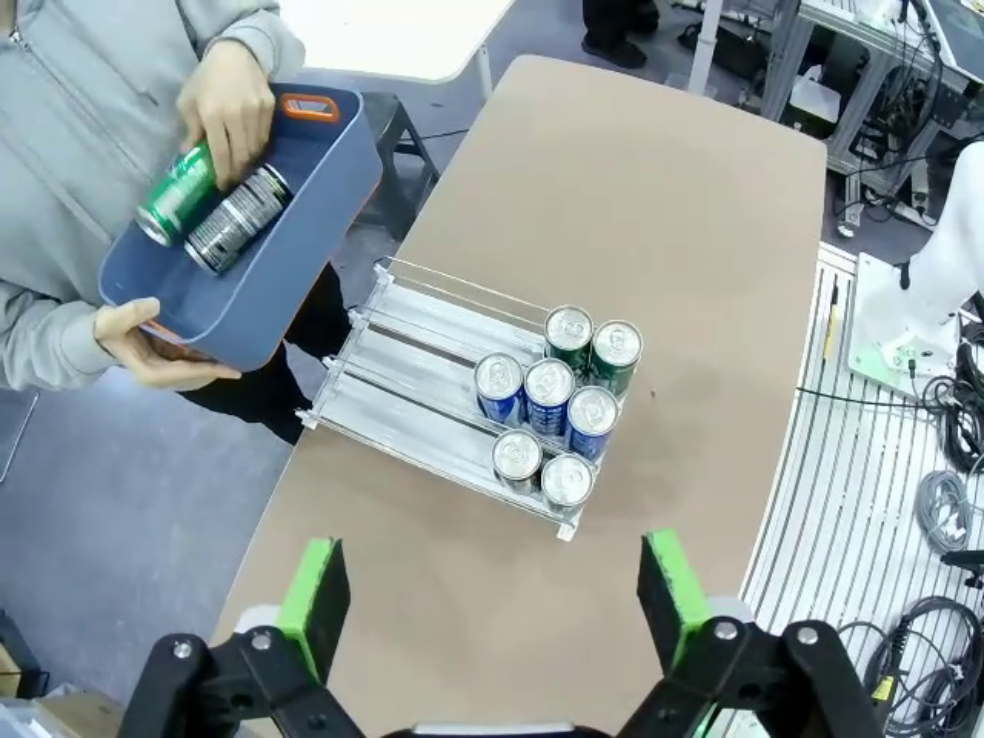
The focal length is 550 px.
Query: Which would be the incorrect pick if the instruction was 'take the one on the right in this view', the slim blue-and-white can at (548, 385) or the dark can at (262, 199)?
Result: the dark can
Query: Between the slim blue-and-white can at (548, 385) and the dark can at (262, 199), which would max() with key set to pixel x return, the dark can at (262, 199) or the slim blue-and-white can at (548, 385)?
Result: the slim blue-and-white can
